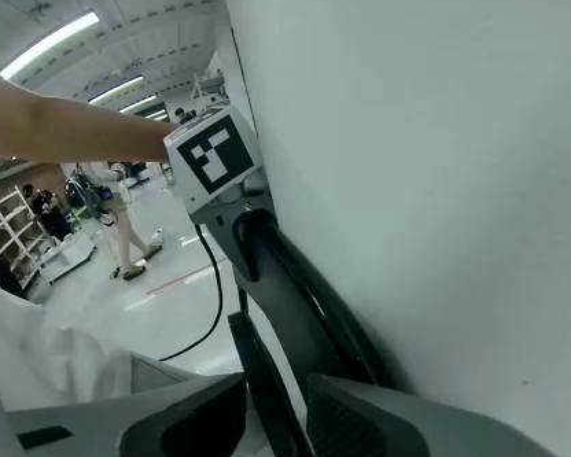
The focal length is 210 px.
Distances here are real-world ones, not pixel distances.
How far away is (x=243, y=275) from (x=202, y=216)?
0.292 feet

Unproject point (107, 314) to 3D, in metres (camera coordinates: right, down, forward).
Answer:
(-1.701, 0.742, 1.470)

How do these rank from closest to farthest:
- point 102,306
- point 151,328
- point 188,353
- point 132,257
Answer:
point 188,353, point 151,328, point 102,306, point 132,257

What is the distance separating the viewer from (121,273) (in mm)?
2009

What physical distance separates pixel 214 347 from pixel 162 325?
0.536m

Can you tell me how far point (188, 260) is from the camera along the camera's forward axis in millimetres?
1950

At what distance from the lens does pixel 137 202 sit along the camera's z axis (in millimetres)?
4581

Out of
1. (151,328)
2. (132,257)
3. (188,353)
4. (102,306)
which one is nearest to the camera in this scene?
(188,353)

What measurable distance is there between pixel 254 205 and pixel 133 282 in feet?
7.501

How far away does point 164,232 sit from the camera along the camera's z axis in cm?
266.2

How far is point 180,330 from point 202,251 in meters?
0.934

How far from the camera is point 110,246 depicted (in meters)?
2.534

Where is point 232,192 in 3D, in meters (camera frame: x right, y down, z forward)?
(-0.053, -0.037, 0.208)

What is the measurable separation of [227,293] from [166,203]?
3.162 m

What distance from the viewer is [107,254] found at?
254.6 centimetres

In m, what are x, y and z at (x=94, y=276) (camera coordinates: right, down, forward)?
(-2.564, 0.517, 2.109)

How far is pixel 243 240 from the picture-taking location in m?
0.242

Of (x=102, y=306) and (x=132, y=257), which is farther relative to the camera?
(x=132, y=257)

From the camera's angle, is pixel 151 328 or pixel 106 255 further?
pixel 106 255

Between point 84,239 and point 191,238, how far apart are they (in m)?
2.212

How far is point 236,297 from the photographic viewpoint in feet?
4.651

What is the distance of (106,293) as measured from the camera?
175.8cm

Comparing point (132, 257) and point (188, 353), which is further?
point (132, 257)
